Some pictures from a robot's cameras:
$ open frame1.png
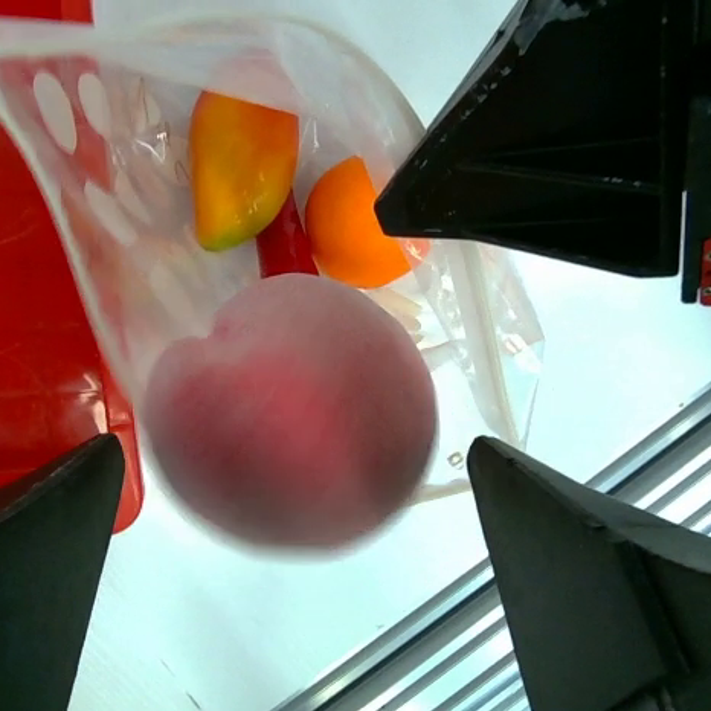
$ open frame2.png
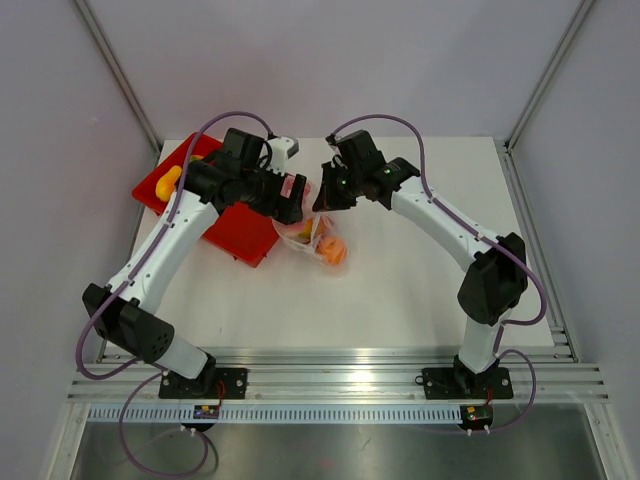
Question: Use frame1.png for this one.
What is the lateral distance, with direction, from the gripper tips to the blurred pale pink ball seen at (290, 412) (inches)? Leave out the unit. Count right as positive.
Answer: -0.1

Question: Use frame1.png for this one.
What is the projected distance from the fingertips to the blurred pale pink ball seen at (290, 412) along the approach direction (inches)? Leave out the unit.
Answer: 0.4

